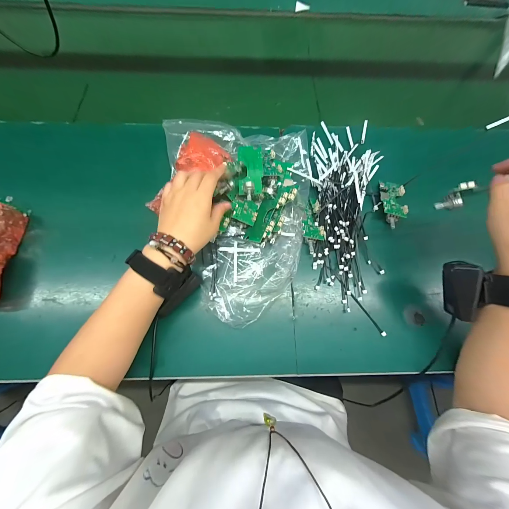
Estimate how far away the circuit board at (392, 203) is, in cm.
37.4
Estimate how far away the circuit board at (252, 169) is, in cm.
34.2
